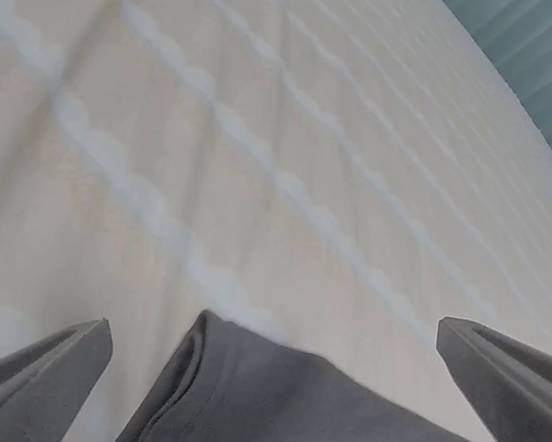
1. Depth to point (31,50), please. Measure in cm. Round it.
That's 14 cm.
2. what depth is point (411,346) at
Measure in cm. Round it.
Around 23 cm.
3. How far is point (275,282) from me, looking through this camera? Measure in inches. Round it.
Maybe 7 in.
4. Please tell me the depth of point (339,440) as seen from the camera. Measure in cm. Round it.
About 16 cm.
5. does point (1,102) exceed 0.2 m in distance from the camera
No
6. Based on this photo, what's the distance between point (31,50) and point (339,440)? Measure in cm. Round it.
Around 24 cm.
